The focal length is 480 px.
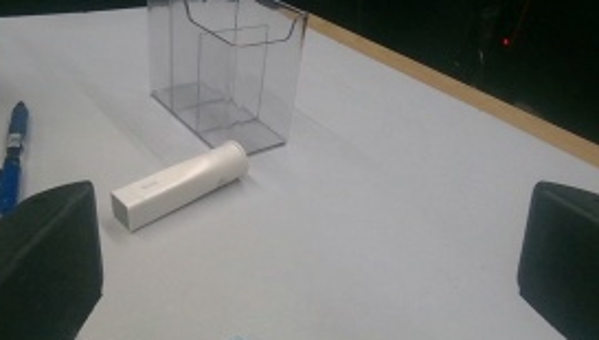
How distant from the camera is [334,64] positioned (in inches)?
21.18

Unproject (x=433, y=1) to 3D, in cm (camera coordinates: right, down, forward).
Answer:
(43.6, -55.6, 160.8)

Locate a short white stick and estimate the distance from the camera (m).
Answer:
[183, 185], 0.280 m

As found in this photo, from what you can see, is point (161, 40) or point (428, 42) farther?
point (428, 42)

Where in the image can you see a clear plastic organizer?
(227, 58)

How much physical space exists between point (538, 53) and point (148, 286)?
201.7 centimetres

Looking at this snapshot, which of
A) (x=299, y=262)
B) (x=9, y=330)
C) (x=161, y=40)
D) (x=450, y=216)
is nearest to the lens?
(x=9, y=330)

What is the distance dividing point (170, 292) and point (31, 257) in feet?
0.594

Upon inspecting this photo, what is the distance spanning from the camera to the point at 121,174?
31.0 centimetres

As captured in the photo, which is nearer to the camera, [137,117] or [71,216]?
[71,216]

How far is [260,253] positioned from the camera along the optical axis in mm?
270

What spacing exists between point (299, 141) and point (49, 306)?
31.9cm

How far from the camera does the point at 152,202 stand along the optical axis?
0.266 meters

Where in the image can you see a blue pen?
(12, 159)

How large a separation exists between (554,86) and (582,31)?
8.46 inches

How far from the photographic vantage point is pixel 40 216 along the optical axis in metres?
0.071

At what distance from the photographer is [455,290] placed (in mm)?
270

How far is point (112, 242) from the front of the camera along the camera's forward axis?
25.7 centimetres

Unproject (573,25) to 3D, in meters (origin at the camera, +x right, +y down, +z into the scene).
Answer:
(0.968, -0.514, 1.771)

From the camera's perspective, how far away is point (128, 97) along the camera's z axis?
40.1 centimetres
